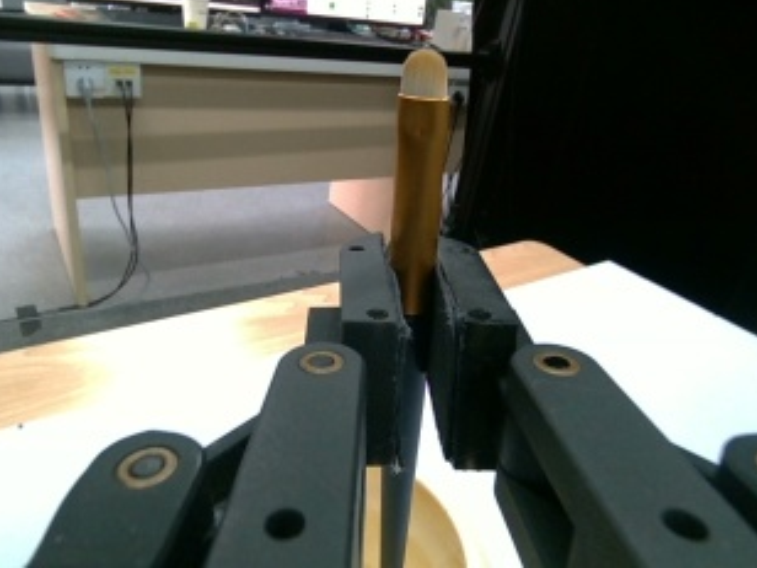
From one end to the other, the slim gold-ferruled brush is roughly 4.6 centimeters.
